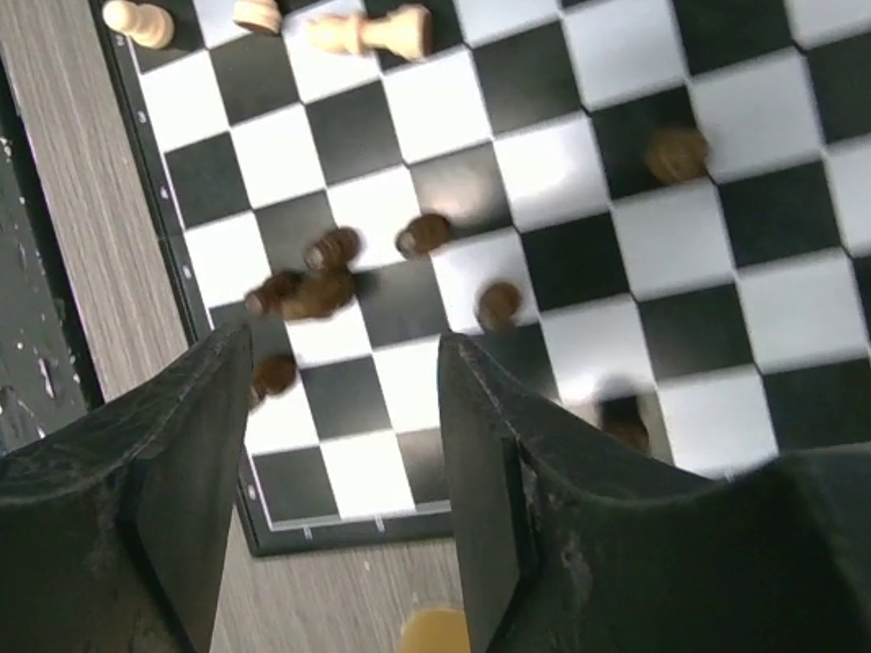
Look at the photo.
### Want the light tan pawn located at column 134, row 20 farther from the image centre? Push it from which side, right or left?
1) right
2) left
1)

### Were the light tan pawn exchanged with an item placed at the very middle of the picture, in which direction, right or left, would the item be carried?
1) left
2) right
1)

